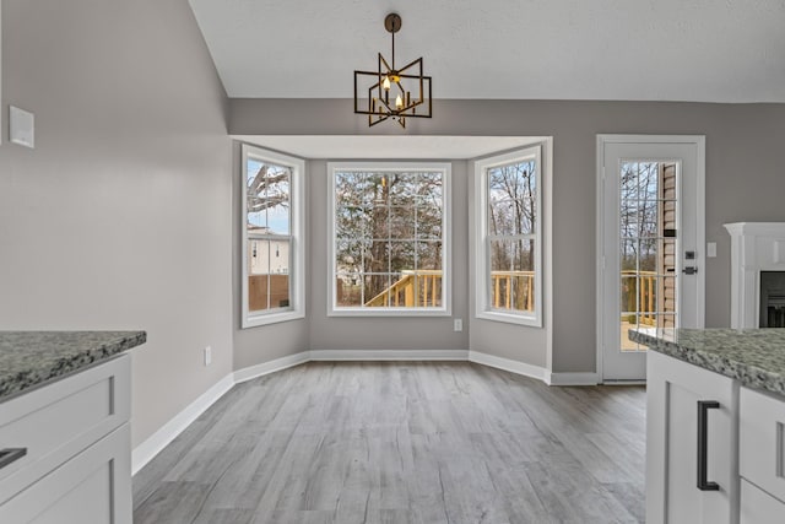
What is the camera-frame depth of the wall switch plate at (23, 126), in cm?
165.8
